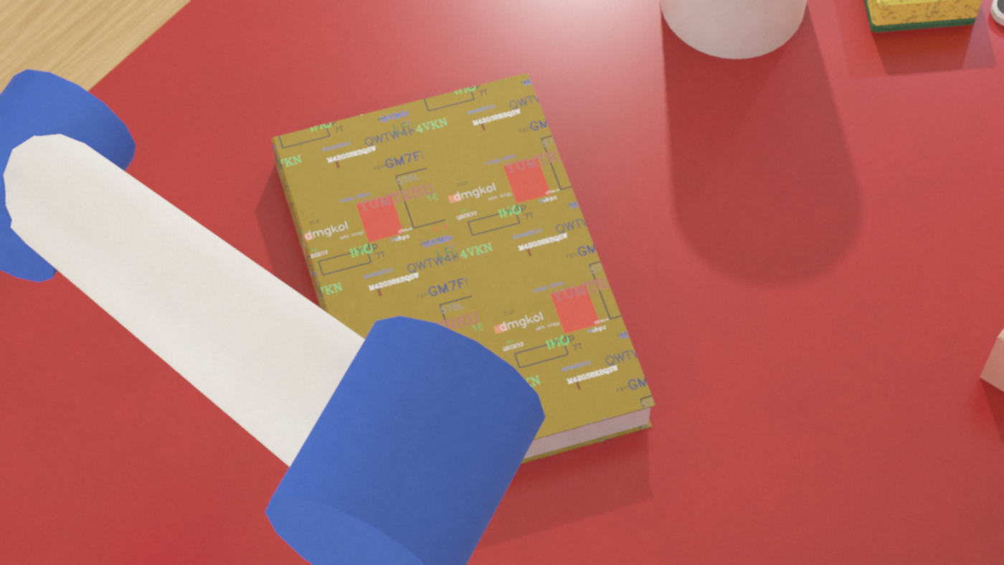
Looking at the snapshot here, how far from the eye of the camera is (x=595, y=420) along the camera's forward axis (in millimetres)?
1138

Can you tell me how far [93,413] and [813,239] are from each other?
39.5cm

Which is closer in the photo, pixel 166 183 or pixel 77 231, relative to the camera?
pixel 77 231

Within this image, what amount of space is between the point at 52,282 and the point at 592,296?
0.29 m

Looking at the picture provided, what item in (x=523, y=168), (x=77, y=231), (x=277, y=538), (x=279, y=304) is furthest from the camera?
(x=523, y=168)

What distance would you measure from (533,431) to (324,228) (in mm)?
518

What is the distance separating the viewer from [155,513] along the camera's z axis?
3.734 ft

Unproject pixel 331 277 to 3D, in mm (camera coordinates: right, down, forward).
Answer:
(-89, -3, 1176)

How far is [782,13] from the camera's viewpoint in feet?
4.11

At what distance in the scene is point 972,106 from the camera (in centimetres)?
126.4

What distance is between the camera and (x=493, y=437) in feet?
2.19

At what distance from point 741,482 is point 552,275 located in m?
0.14

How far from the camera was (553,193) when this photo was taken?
3.944 feet

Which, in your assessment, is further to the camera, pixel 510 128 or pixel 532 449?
pixel 510 128

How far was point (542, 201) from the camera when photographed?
1199 millimetres

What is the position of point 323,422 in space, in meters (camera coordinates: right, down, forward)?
(-0.053, 0.042, 0.672)

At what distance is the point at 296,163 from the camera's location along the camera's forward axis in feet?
3.97
